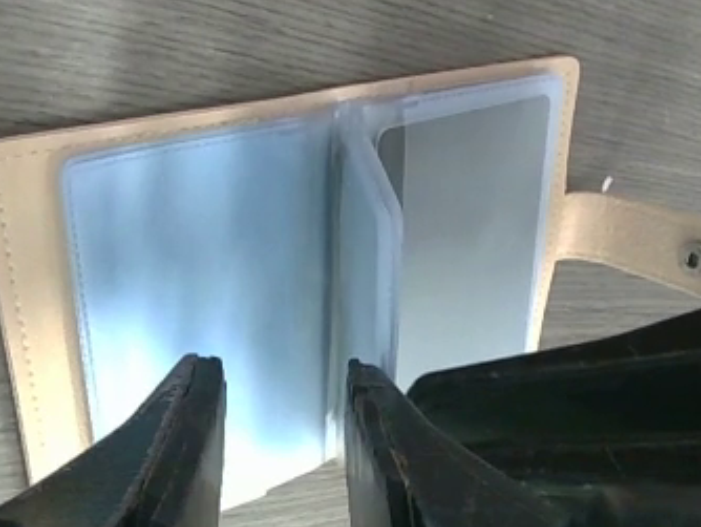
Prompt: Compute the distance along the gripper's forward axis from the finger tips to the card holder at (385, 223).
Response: Moving straight along its axis, the tool tip reaches the level of the card holder at (385, 223) after 3.5 cm.

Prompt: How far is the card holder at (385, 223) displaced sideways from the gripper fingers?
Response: The lateral offset of the card holder at (385, 223) from the gripper fingertips is 2.1 cm right.

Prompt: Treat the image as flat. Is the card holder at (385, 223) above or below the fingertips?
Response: In the image, the card holder at (385, 223) is above the fingertips.

